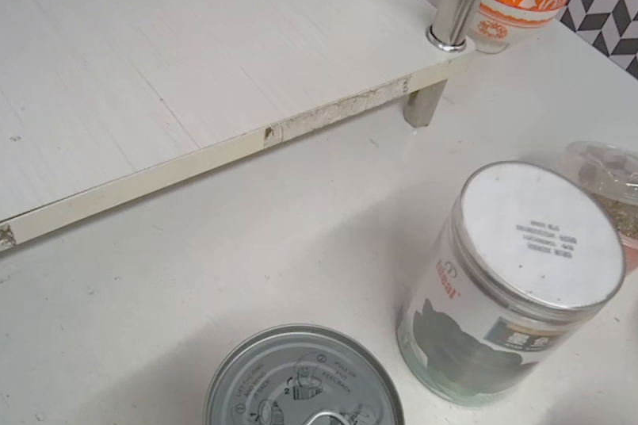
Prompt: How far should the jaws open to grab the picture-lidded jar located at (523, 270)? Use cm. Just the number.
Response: 7.2

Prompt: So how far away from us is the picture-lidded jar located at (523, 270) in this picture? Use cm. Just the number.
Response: 23.5

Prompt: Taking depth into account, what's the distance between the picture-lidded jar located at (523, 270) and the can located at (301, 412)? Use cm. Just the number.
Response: 11.5

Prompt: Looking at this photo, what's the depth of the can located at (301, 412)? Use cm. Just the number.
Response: 19.7

